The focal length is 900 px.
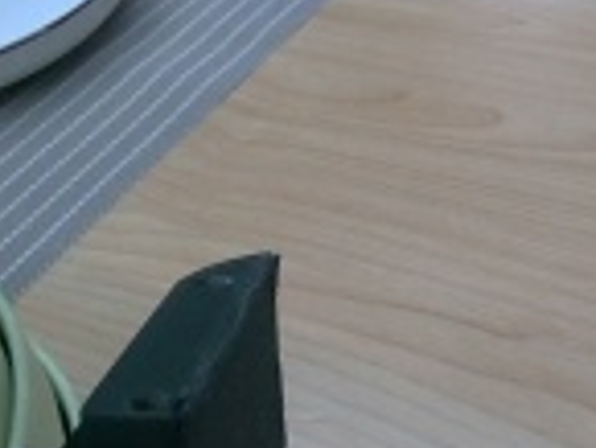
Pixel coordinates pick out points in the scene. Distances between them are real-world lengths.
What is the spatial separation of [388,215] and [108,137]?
128mm

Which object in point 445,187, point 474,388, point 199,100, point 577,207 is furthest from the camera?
point 199,100

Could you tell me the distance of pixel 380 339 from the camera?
0.266 meters

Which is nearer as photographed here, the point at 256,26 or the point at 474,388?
the point at 474,388

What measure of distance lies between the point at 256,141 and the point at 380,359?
0.120 m

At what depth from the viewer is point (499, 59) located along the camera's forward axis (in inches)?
14.03

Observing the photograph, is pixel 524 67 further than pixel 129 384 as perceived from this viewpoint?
Yes

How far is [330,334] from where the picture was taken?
27.2 centimetres

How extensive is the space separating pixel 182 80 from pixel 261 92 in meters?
0.037

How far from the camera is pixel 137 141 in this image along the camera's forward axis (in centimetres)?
36.4

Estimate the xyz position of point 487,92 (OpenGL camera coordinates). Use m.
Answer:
(0.074, 0.051, -0.342)

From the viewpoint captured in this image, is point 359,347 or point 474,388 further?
point 359,347

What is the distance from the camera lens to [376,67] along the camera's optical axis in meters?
0.369

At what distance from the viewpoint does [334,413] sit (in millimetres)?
252

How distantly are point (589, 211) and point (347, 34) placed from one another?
0.150m

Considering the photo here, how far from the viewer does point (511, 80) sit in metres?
0.344

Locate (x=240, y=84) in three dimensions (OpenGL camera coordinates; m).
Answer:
(-0.022, 0.057, -0.381)

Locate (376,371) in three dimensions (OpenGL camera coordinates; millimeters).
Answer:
(23, -43, -258)

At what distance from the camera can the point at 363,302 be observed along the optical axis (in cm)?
27.9

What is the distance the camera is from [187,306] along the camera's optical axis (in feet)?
0.291

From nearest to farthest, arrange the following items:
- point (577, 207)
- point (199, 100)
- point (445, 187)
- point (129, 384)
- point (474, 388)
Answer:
point (129, 384) → point (474, 388) → point (577, 207) → point (445, 187) → point (199, 100)

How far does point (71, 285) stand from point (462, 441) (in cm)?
14.7

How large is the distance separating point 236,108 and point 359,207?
84 millimetres
